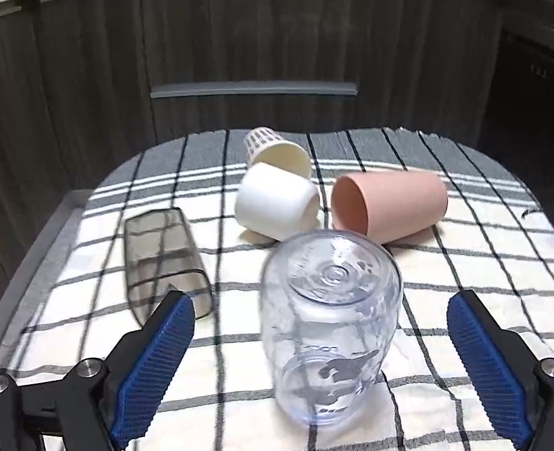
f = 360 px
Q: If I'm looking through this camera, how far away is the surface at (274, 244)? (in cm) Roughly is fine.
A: Looks like 35 cm.
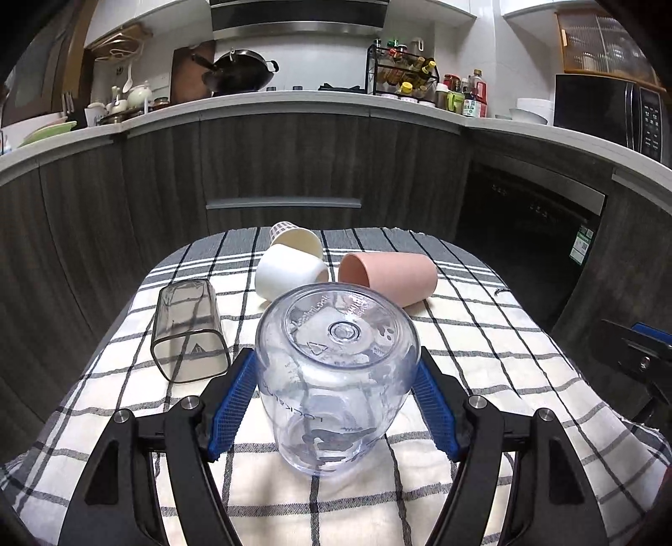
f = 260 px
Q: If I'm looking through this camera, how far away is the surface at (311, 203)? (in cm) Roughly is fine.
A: Looks like 89 cm.
